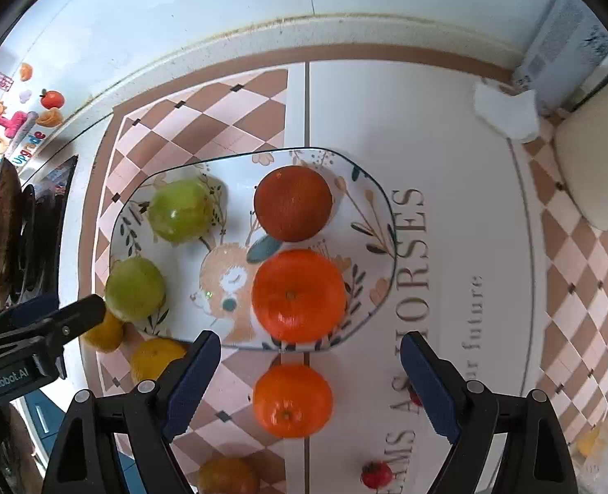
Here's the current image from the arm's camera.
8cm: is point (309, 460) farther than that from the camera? yes
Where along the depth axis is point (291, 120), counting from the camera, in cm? 23.5cm
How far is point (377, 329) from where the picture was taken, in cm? 19.4cm
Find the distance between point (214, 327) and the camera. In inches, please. 7.7in
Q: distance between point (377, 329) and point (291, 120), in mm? 214mm
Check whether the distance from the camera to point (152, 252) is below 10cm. no
